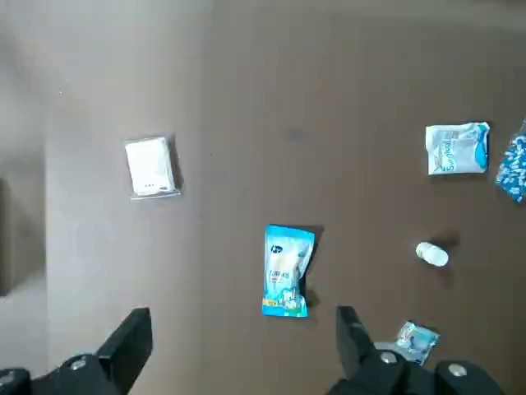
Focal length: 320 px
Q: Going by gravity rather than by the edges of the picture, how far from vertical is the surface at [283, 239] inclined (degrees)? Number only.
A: 79
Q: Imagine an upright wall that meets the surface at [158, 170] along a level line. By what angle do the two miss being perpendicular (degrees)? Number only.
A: 3
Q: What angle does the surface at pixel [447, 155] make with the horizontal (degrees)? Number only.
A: 11
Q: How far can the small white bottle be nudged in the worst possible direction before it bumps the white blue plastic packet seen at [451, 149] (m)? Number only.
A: 0.129
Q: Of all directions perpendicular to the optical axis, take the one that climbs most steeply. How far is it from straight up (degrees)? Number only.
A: 84
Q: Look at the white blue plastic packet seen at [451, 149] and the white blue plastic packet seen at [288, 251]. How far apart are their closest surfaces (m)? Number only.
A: 0.242
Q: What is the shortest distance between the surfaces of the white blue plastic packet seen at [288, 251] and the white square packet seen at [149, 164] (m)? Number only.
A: 0.175
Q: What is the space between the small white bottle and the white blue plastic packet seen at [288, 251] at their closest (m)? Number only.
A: 0.197
